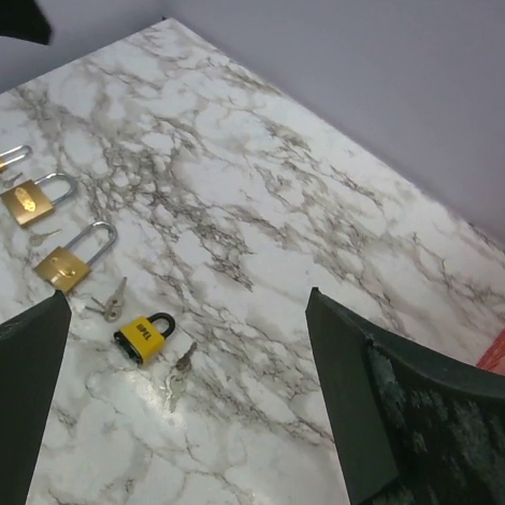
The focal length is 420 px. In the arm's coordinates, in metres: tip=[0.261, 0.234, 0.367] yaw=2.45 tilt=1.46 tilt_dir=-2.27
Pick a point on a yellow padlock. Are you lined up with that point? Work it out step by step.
Yellow padlock: at (140, 338)
Where the gripper would land if it went straight down: (177, 454)
Error right in the picture ≈ -0.046 m
Error up in the picture ≈ 0.115 m
Picture right, in the arm's axes = (cos(yaw), sin(yaw)) = (cos(2.45), sin(2.45)) = (-0.770, 0.638)
Picture up, in the arm's axes = (-sin(yaw), cos(yaw)) = (-0.638, -0.770)
Move = error right × picture right + error up × picture up = -0.046 × (-0.770, 0.638) + 0.115 × (-0.638, -0.770) = (-0.038, -0.118) m
New position = tip + move = (0.261, 0.234) + (-0.038, -0.118) = (0.223, 0.116) m
Length of the move = √((-0.038)² + (-0.118)²) = 0.124 m
Lined up (within 0.02 m)? 0.124 ≥ 0.02, so no
